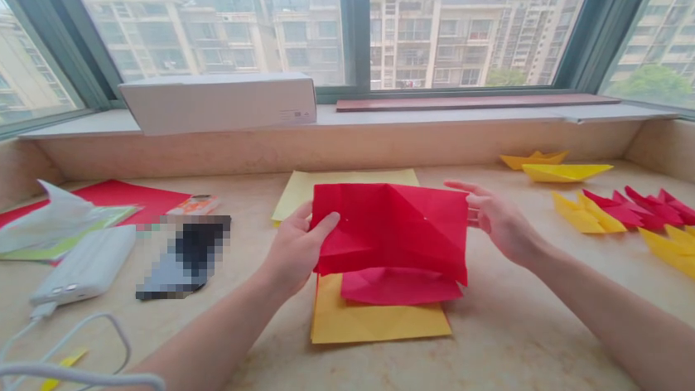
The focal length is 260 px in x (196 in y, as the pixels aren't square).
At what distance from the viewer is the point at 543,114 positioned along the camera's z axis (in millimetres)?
599

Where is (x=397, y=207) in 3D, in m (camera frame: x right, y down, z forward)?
(0.068, 0.020, 0.361)

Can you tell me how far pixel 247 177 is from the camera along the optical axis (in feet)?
2.306

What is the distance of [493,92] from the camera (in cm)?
76.3

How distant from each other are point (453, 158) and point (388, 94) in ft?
1.123

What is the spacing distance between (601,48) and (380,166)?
0.843m

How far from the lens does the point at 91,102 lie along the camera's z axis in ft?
2.440

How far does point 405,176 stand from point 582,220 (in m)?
0.322

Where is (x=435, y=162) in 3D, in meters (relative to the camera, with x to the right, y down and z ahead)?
(0.235, -0.117, 0.678)

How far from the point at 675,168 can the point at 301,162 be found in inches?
36.15

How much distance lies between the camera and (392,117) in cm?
62.4

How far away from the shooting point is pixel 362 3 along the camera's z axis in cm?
56.1

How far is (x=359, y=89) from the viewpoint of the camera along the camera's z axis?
74.2 cm

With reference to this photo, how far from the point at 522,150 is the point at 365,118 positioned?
44.2 centimetres

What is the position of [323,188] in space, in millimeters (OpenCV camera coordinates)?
(-31, -13, 346)

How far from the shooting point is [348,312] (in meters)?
0.336

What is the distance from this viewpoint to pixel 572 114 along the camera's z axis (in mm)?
587

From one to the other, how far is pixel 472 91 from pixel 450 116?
28.5 centimetres
